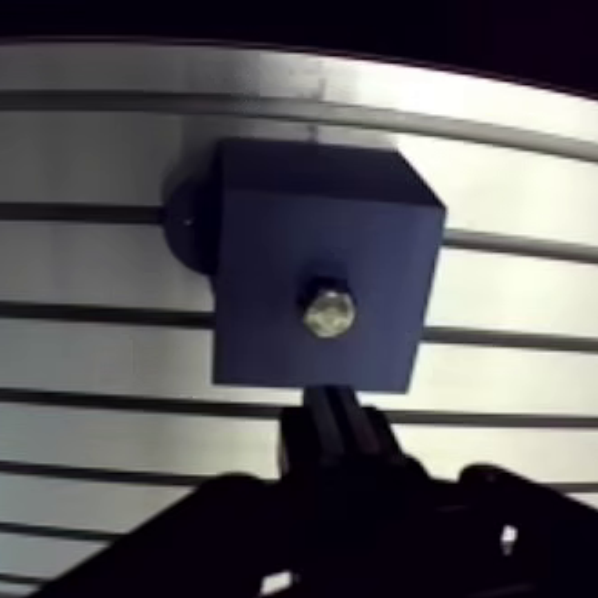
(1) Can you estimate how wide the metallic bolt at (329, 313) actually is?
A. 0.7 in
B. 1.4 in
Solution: A
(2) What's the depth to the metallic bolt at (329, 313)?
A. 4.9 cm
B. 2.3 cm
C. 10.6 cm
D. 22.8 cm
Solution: D
